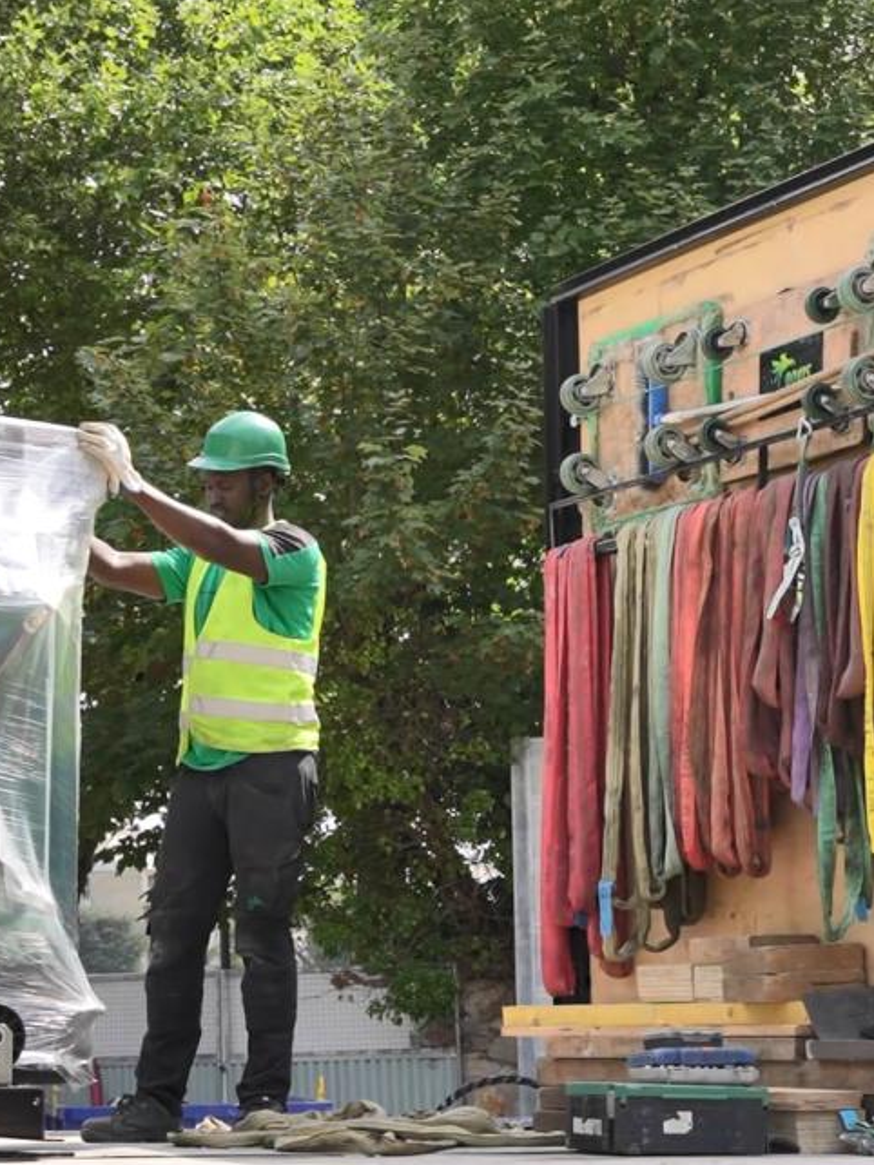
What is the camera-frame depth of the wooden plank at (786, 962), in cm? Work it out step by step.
Edges: (725, 963), (865, 962)
Physical size parallel to the image plane ≈ 31.0 cm
Size in the image = √((865 - 725)² + (963 - 962)²) = 140 px
Focal length ≈ 2470 px
Distance = focal length · physical size / size in the image = 2470 · 31.0 / 140 = 546.9 cm
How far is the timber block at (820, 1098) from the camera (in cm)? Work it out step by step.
Edges: (769, 1098), (861, 1103)
Physical size parallel to the image plane ≈ 17.9 cm
Size in the image = √((861 - 769)² + (1103 - 1098)²) = 92 px
Distance = focal length · physical size / size in the image = 2470 · 17.9 / 92 = 480.6 cm
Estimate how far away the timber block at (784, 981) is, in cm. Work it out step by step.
Edges: (720, 994), (862, 963)
Physical size parallel to the image plane ≈ 32.0 cm
Size in the image = √((862 - 720)² + (994 - 963)²) = 145 px
Distance = focal length · physical size / size in the image = 2470 · 32.0 / 145 = 545.1 cm
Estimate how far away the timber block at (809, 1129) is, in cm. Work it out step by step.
Edges: (771, 1129), (845, 1130)
Physical size parallel to the image plane ≈ 14.3 cm
Size in the image = √((845 - 771)² + (1130 - 1129)²) = 74 px
Distance = focal length · physical size / size in the image = 2470 · 14.3 / 74 = 477.3 cm
